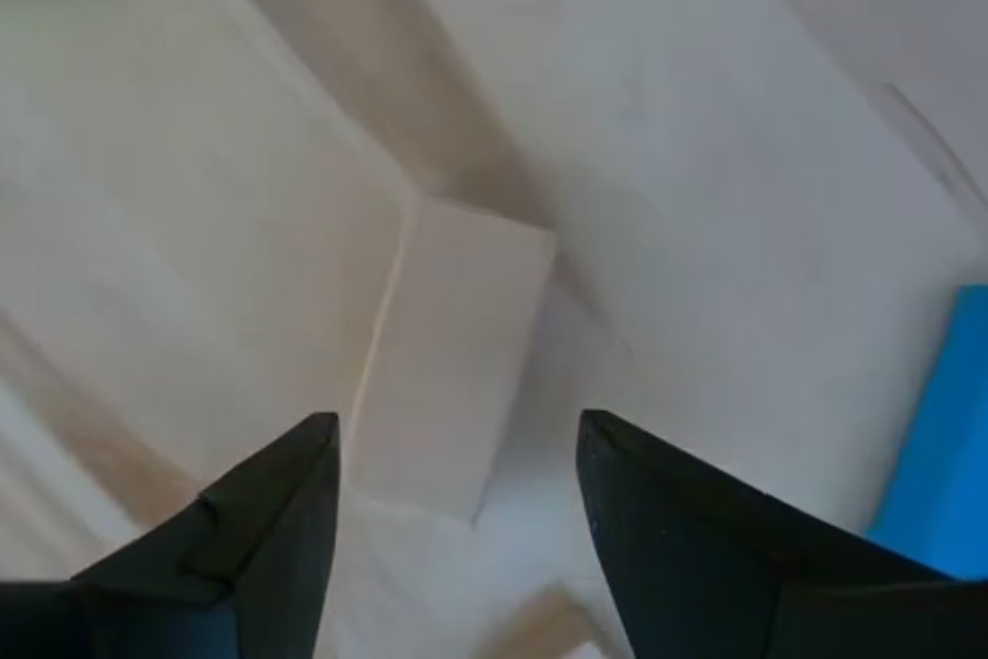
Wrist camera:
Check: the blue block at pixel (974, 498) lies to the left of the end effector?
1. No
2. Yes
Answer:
1. No
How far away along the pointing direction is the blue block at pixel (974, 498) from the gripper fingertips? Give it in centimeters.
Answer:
1.5 cm
